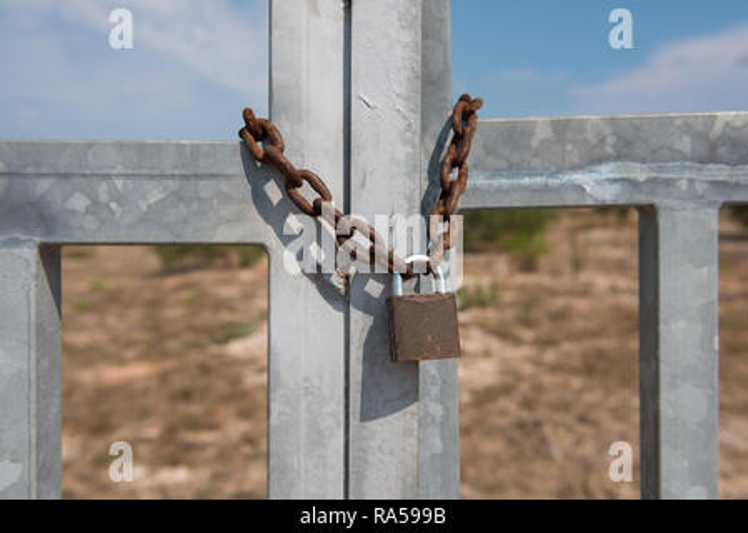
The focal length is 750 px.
Input: Check the length of the padlock @ (422,322). Measure in cm.
Output: 7.4 cm or so.
Input: open gripper how much for the padlock @ (422,322) in cm?
Output: Just about 4.6 cm.
Input: distance camera the padlock shackle
Measure in cm.
Output: 54.3 cm.
Input: Quick check: the padlock shackle wider than 2 cm?
Output: yes
